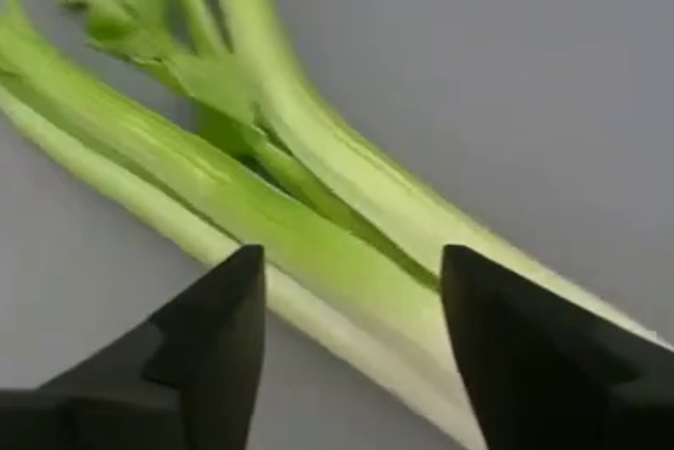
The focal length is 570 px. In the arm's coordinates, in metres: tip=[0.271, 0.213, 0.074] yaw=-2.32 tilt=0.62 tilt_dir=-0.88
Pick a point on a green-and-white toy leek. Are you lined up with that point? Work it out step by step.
Green-and-white toy leek: at (258, 186)
Where the gripper would land if lowered vertically: (316, 291)
Gap right in the picture ≈ -0.017 m
Gap up in the picture ≈ 0.031 m
Picture right, in the arm's axes = (cos(yaw), sin(yaw)) = (cos(-2.32), sin(-2.32)) = (-0.681, -0.732)
Picture up, in the arm's axes = (-sin(yaw), cos(yaw)) = (0.732, -0.681)
Move = gap right × picture right + gap up × picture up = -0.017 × (-0.681, -0.732) + 0.031 × (0.732, -0.681) = (0.034, -0.009) m
Target = tip + move = (0.271, 0.213) + (0.034, -0.009) = (0.305, 0.204) m
Length of the move = √(0.034² + (-0.009)²) = 0.035 m
Lined up (within 0.02 m)? 0.035 ≥ 0.02, so no
